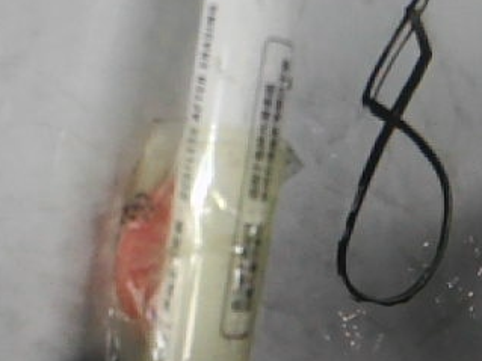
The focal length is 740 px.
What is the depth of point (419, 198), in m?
0.181
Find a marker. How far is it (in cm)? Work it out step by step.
Position in the image: (228, 174)
Edges: (166, 247), (264, 264)
Span in the image = sqrt((264 - 166)^2 + (264 - 247)^2) = 99 px
Actual span: about 1.5 cm
Distance from the camera = focal length * actual span / span in the image = 740 * 1.5 / 99 = 11.2 cm
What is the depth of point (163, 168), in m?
0.125
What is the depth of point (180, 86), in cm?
13.1
